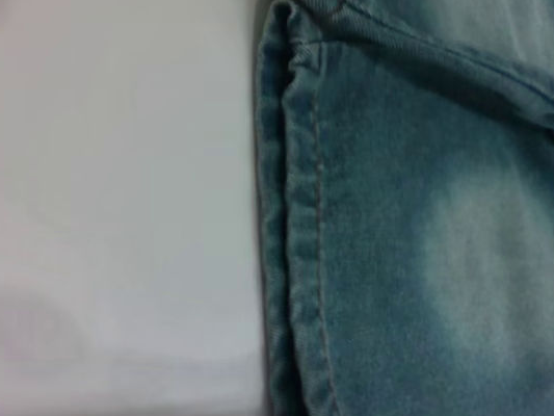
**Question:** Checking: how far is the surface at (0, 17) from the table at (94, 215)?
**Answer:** ~5.0 centimeters.

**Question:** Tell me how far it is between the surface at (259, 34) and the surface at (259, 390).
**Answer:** ~10.9 centimeters.

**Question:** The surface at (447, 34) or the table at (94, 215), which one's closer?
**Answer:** The table at (94, 215).

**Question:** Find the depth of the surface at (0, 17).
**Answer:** ~14.4 centimeters.

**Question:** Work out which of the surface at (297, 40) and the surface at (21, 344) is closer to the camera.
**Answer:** The surface at (21, 344).

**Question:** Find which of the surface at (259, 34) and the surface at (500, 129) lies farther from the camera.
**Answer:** The surface at (500, 129).

